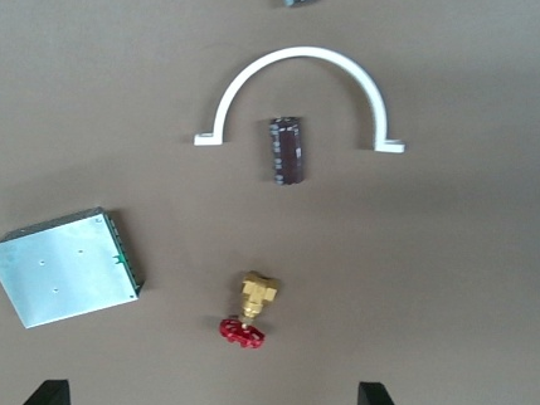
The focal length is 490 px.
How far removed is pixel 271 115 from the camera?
480mm

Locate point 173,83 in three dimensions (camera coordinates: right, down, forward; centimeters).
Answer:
(-9.3, -11.3, 46.6)

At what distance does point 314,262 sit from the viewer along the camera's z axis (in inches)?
20.84

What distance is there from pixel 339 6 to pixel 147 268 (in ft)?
1.06

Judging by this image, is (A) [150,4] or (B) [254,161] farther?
(B) [254,161]

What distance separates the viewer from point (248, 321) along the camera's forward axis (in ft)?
1.71

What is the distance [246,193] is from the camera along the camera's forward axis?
0.50m

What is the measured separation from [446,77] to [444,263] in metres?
0.20

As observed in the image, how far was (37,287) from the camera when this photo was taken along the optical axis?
48.4 cm

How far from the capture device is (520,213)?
0.52m

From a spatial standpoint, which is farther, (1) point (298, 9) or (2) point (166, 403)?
(2) point (166, 403)

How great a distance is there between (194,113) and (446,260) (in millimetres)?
310

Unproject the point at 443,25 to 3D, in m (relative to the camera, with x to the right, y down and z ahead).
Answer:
(0.159, -0.162, 0.462)

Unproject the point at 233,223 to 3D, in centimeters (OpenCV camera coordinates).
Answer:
(-3.9, 2.2, 51.2)

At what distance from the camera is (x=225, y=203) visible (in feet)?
1.66

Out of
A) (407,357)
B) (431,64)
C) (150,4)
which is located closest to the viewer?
(150,4)

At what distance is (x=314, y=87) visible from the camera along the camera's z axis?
0.47m

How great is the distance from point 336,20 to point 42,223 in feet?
1.17

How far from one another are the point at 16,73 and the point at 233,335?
0.34 meters

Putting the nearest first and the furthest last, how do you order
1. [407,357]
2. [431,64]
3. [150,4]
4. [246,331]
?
[150,4] → [431,64] → [246,331] → [407,357]

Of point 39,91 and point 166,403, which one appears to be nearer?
point 39,91

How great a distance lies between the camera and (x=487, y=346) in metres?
0.57

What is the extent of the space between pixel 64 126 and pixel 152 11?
140 millimetres
